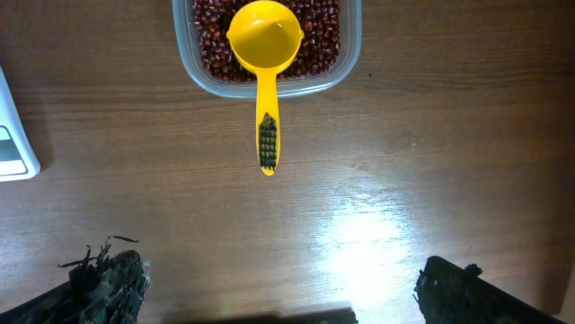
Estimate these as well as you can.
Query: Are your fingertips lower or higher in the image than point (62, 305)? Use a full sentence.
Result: In the image, the fingertips appear higher than point (62, 305).
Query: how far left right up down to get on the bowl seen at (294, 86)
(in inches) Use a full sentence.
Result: To face the bowl seen at (294, 86) head-on, the hand should translate 0.3 inches to the right and 0.9 inches up.
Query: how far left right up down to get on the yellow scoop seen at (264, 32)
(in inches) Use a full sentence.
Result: To face the yellow scoop seen at (264, 32) head-on, the hand should translate 0.8 inches to the left and 2.7 inches up.
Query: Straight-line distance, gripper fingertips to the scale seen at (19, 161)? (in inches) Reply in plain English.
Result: Distance from the fingertips to the scale seen at (19, 161): 14.4 inches.
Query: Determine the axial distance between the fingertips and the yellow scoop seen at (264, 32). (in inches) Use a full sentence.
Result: The along-axis distance from the fingertips to the yellow scoop seen at (264, 32) works out to 9.0 inches.
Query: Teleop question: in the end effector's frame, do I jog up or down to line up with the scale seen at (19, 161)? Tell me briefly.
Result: It's down in the gripper's frame.
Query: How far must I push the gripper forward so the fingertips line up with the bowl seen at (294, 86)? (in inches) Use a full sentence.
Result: The forward distance from the fingertips along the gripper's axis to the bowl seen at (294, 86) is 7.9 inches.
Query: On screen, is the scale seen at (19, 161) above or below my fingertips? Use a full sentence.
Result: The scale seen at (19, 161) appears above the fingertips in the shot.
